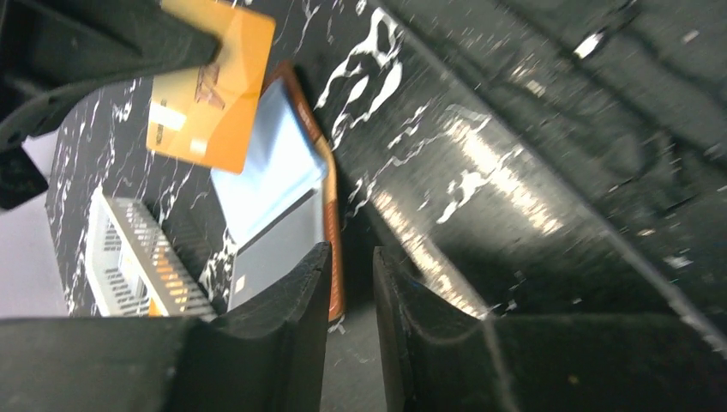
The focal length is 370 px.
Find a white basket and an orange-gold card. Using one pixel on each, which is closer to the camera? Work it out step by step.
White basket: at (122, 268), depth: about 39.9 cm
Orange-gold card: at (205, 96), depth: about 19.6 cm
Compare the depths: 19.6 < 39.9
Closer: orange-gold card
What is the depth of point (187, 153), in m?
0.206
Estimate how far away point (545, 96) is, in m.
0.139
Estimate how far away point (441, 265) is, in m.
0.164
